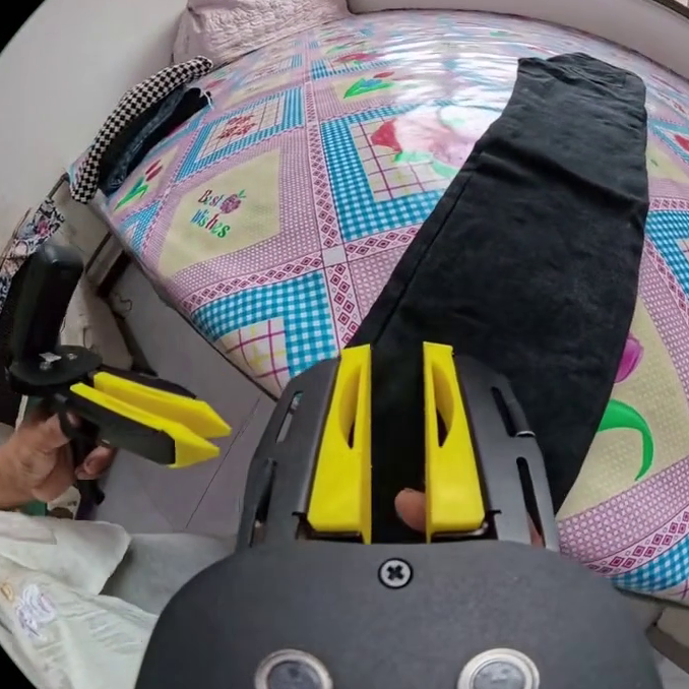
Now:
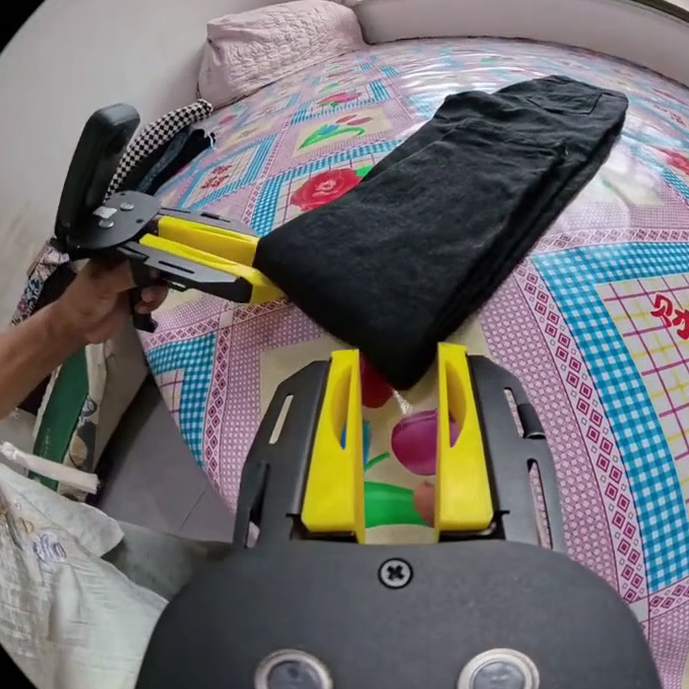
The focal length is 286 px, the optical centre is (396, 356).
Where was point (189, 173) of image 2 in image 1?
[191, 129]
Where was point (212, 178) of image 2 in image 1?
[231, 128]
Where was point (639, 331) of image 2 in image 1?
out of view
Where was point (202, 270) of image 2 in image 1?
moved
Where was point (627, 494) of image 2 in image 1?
out of view
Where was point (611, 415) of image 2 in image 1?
out of view
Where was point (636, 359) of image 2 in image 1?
out of view
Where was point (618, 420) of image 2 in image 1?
out of view
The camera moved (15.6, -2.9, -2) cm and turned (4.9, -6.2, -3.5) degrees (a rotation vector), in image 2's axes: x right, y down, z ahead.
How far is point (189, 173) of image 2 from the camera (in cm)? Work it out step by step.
In image 1: (191, 129)
Lens distortion: too large to triangulate
Depth ≈ 58.4 cm
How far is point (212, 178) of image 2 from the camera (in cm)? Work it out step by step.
In image 1: (231, 128)
Lens distortion: too large to triangulate
Depth ≈ 48.5 cm
